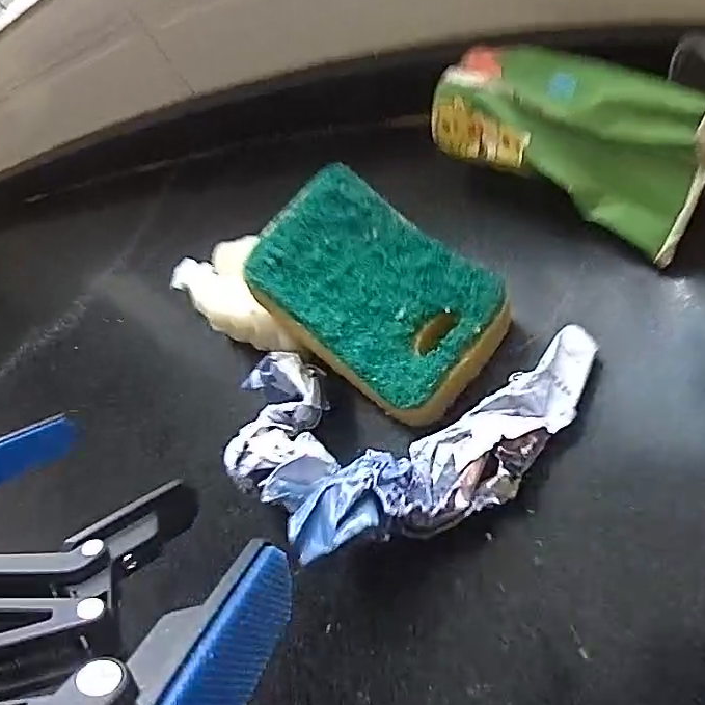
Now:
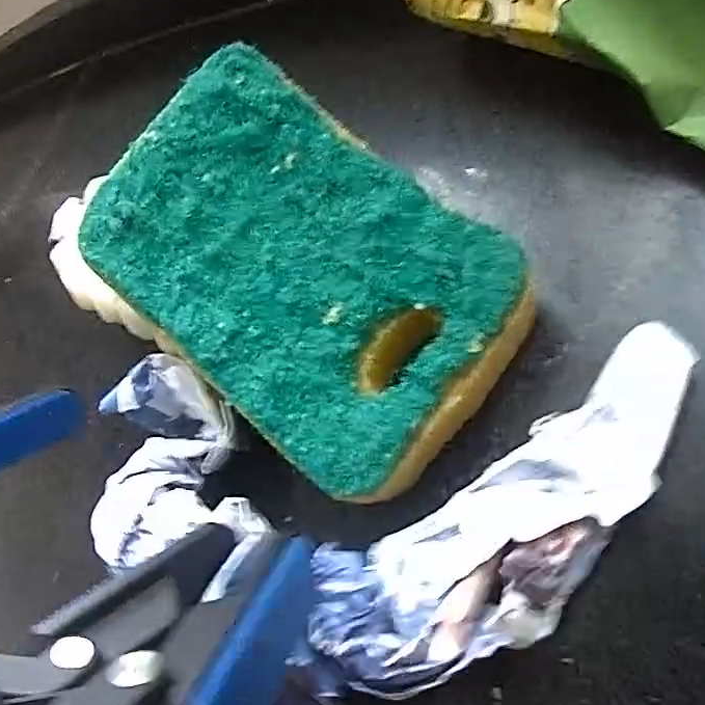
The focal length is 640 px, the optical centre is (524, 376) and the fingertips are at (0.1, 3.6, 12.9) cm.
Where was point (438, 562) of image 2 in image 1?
[457, 452]
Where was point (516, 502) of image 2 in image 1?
[500, 419]
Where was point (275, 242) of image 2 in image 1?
[367, 276]
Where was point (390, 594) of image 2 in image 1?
[421, 475]
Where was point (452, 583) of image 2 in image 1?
[466, 464]
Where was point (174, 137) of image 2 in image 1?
[306, 216]
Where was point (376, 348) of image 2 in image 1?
[423, 332]
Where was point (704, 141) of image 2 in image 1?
[605, 221]
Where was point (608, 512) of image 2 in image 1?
[552, 426]
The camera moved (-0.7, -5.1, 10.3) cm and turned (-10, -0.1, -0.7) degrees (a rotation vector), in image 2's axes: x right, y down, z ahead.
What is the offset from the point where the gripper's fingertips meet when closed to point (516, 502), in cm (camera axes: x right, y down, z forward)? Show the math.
Match in image 1: (500, 419)
Lens distortion: small
Corrected for the turn = (500, 419) rotated by (10, 0.1, 0.7) degrees = (501, 307)
Parallax in y = 307 - 502 = -195 px
Pixels from centre = 307 - 376 = -69 px
Depth = (focal length · move down - pixels from centre · move ahead) / parallax = (640 · (-5.1) - (-69) · 10.3) / (-195) = (-3264 - (-710.7)) / (-195) = -2553.3 / (-195) = 13.1 cm
Right of the camera = (x - centre x) · depth / focal length = (516 - 524) · 13.1 / 640 = -0.2 cm
Down from the camera = (y - centre y) · depth / focal length = (502 - 376) · 13.1 / 640 = 2.6 cm
Offset = (right, down, depth) - fingertips = (-0.2, 2.6, 13.1) - (0.1, 3.6, 12.9) = (-0.3, -1.0, 0.2) cm
Would the fingertips close on that exact spot? yes
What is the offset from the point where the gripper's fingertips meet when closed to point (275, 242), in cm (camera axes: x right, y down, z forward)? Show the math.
Match in image 1: (367, 276)
Lens distortion: too large to triangulate
Depth by eye ≈ 12.3 cm
Right of the camera ≈ -5.1 cm
Down from the camera ≈ -2.8 cm
Offset = (right, down, depth) - fingertips = (-5.1, -2.8, 12.3) - (0.1, 3.6, 12.9) = (-5.2, -6.4, -0.6) cm
Would the fingertips close on that exact spot? no
